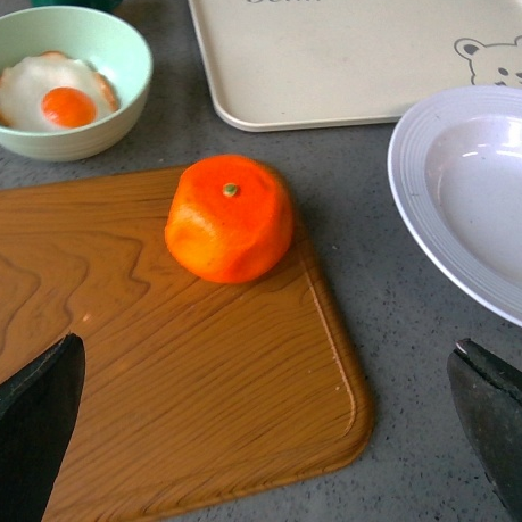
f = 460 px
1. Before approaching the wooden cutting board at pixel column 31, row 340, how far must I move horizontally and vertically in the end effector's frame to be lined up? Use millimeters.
113 to the left, 94 down
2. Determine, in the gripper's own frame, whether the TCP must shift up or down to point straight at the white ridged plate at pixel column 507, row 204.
down
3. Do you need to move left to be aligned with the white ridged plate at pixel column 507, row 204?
No
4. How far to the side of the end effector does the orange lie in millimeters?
4 to the left
